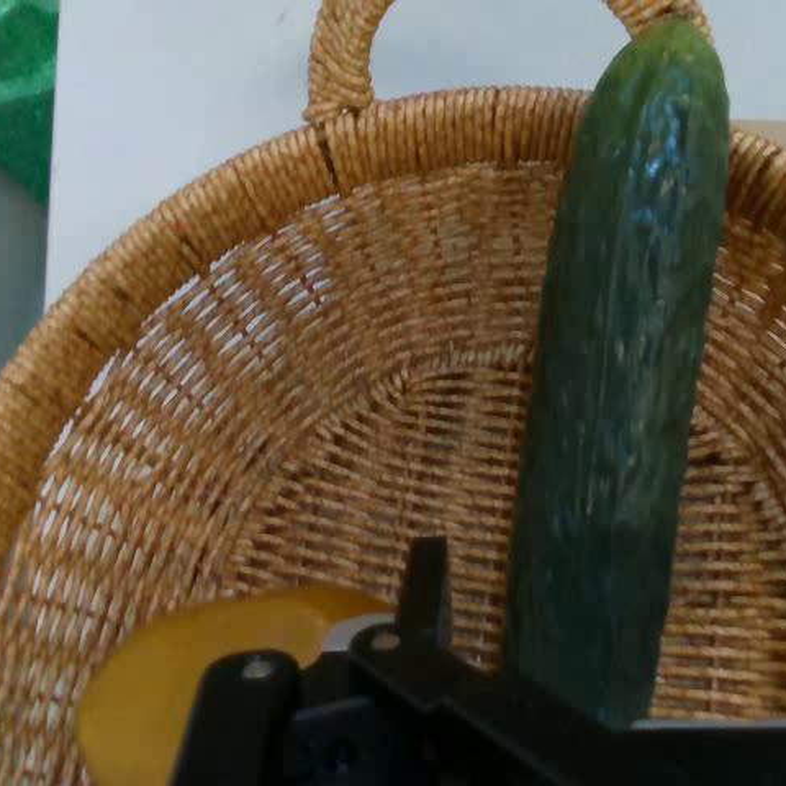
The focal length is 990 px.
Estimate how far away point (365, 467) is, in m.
0.305
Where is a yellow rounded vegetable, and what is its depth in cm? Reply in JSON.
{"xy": [177, 690], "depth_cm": 22.9}
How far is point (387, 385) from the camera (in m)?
0.311
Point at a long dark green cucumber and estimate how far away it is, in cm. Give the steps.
Pixel: (619, 395)
Endpoints: (536, 346), (700, 369)
Size in pixels = sqrt((700 - 536)^2 + (369 - 346)^2) = 166 px
Physical size: about 3.8 cm
Depth = focal length * physical size / size in pixels = 990 * 3.8 / 166 = 22.7 cm
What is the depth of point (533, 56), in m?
0.391
